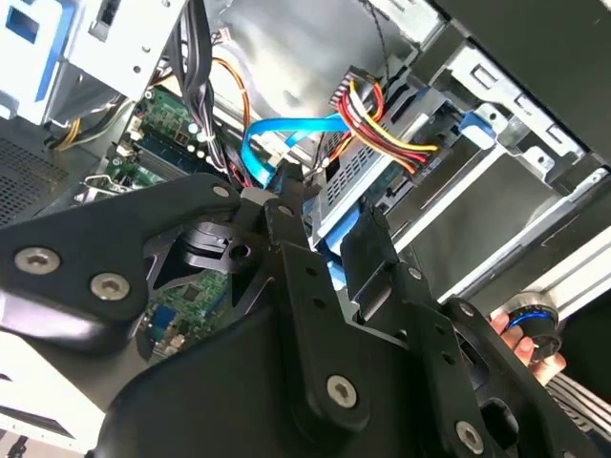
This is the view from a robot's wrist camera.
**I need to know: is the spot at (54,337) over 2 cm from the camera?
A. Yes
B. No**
A

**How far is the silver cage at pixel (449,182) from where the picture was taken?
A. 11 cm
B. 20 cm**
B

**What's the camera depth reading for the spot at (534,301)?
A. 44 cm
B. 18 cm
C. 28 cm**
A

